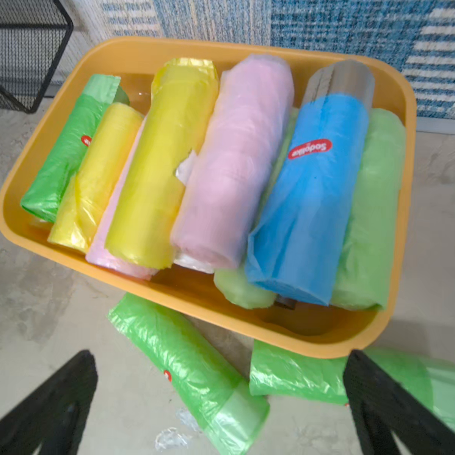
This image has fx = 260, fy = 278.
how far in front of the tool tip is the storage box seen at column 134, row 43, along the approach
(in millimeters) 295 mm
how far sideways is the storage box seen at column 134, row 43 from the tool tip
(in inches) left: 4.0 in
